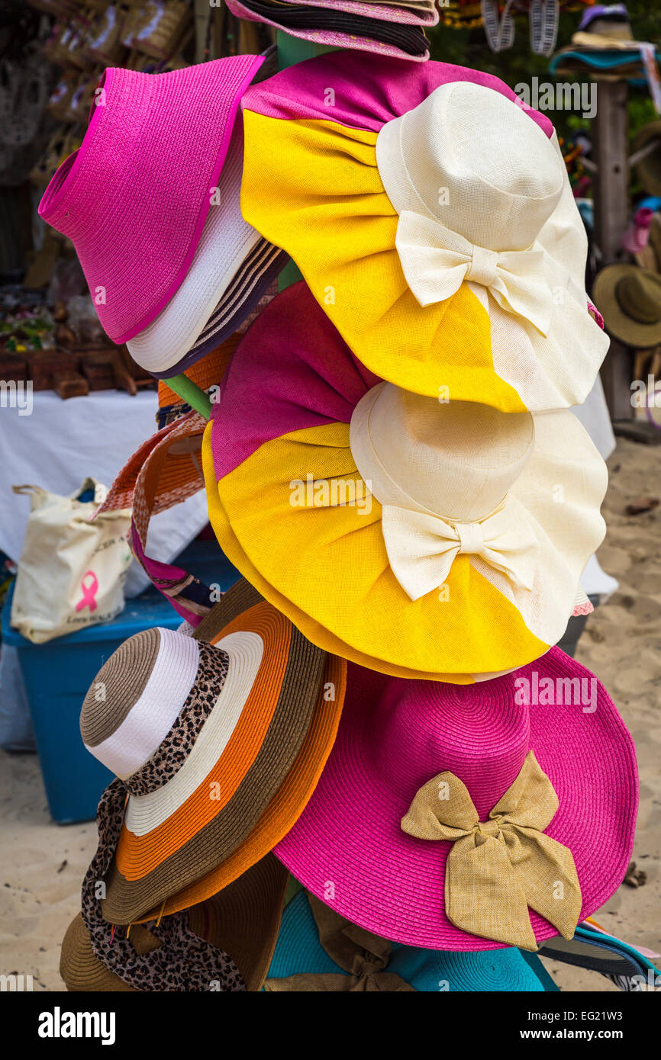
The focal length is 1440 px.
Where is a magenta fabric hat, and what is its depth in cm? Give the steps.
Position in the image: (507, 791)
Edge pixels: (278, 855), (634, 762)
Apparent size = √((634 − 278)² + (855 − 762)²) = 368 px
Real size ≈ 41.8 cm
Depth = focal length × real size / apparent size = 1440 × 41.8 / 368 = 163.6 cm
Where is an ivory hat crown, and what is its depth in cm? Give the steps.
Position in the image: (472, 166)
Edge pixels: (385, 124), (555, 207)
Apparent size = √((555 − 385)² + (207 − 124)²) = 189 px
Real size ≈ 19.2 cm
Depth = focal length × real size / apparent size = 1440 × 19.2 / 189 = 146.3 cm
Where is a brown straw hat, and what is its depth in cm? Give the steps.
Position in the image: (198, 745)
Edge pixels: (116, 923), (262, 599)
Apparent size = √((262 − 116)² + (923 − 599)²) = 355 px
Real size ≈ 40.0 cm
Depth = focal length × real size / apparent size = 1440 × 40.0 / 355 = 162.3 cm
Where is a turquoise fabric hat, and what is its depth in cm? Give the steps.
Position in the image: (389, 961)
Edge pixels: (277, 945), (552, 981)
Apparent size = √((552 − 277)² + (981 − 945)²) = 277 px
Real size ≈ 35.0 cm
Depth = focal length × real size / apparent size = 1440 × 35.0 / 277 = 181.9 cm
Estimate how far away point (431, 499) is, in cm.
155.8
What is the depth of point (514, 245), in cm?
149.8
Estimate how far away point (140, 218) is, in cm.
149.8
